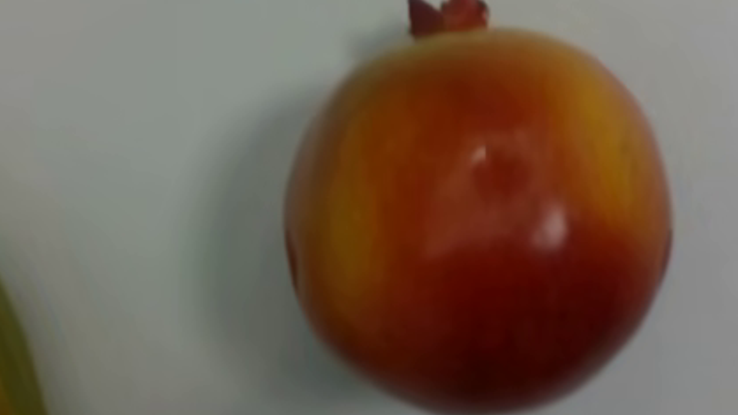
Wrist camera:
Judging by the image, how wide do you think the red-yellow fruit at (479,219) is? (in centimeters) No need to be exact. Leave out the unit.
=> 7
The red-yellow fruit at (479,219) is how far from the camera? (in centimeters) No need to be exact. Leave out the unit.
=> 18
